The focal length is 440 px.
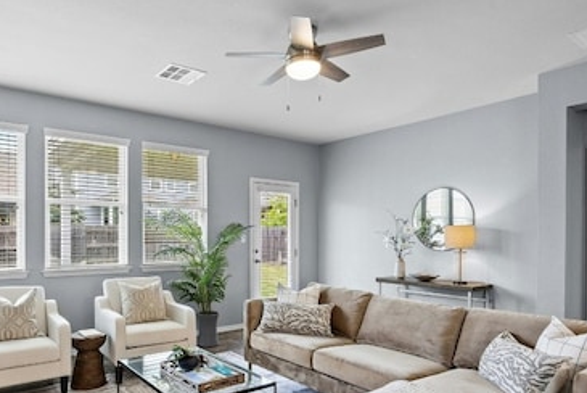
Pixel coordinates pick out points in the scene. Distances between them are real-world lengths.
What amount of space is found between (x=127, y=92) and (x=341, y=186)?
11.8ft

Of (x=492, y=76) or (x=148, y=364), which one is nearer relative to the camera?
(x=148, y=364)

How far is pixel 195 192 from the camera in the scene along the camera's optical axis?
5629 mm

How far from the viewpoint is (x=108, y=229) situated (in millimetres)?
4777

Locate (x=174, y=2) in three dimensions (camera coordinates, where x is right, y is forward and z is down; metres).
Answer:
(-0.78, 2.83, -1.22)

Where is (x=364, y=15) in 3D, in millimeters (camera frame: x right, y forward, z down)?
(444, 3120, -1191)

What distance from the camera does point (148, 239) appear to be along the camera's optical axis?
16.8 ft

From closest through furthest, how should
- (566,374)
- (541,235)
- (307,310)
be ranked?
(566,374), (307,310), (541,235)

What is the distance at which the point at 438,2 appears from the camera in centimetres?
303

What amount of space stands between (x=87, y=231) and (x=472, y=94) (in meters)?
4.41

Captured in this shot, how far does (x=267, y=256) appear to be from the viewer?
6.45m

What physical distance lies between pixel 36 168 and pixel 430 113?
459 centimetres

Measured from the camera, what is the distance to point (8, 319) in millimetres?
3266

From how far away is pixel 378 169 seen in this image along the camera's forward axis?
644cm

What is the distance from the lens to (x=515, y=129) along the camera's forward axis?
205 inches

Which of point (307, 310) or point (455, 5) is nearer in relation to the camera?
point (455, 5)

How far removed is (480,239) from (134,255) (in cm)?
409

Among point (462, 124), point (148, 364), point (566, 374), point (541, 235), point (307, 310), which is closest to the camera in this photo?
point (566, 374)

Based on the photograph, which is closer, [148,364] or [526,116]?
[148,364]

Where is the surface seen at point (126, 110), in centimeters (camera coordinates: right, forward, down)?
(-198, 499, -99)

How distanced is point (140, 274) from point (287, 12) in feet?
11.1

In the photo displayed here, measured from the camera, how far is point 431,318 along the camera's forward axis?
3204mm

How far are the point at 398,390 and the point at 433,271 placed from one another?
369 centimetres
